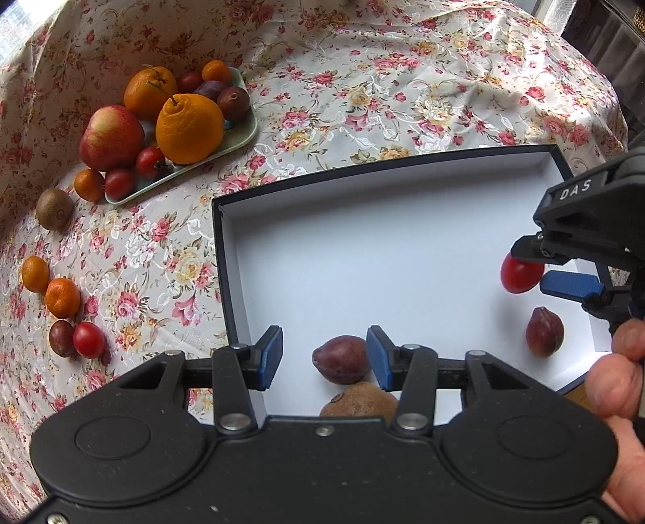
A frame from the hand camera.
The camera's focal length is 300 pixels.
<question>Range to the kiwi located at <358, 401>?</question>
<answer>about 171 millimeters</answer>
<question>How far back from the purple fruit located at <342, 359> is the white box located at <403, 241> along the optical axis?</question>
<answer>about 51 millimeters</answer>
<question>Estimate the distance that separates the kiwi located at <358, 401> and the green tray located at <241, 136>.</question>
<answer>about 261 millimeters</answer>
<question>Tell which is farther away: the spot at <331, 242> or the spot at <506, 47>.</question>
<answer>the spot at <506, 47></answer>
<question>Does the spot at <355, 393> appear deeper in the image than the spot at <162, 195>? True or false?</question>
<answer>false</answer>
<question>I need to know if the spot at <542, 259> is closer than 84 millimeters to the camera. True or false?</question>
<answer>false</answer>
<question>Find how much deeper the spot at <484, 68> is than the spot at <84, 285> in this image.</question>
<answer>about 60 millimeters</answer>
